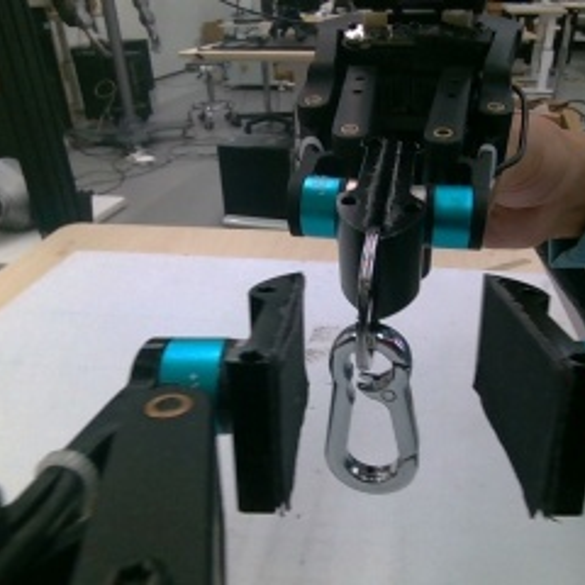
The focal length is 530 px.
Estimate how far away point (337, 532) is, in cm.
27.9
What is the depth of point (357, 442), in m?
0.335
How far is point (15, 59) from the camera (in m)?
1.138
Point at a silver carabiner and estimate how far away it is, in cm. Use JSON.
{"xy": [381, 386], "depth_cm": 12.4}
